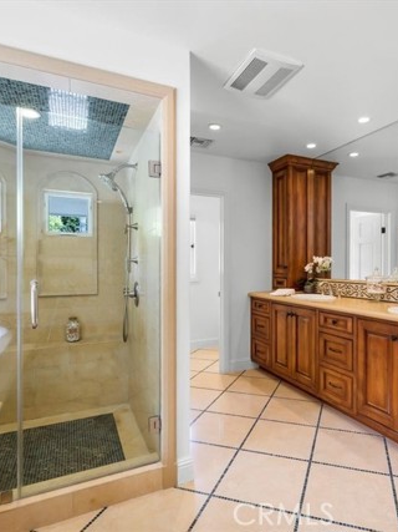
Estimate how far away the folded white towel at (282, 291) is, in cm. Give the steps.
Opposite edges: (271, 292), (295, 292)
Physical size ≈ 27.1 cm
Size in pixels = 295 - 271 = 24 px
Focal length ≈ 340 px
Distance = focal length * physical size / size in pixels = 340 * 27.1 / 24 = 383.9 cm
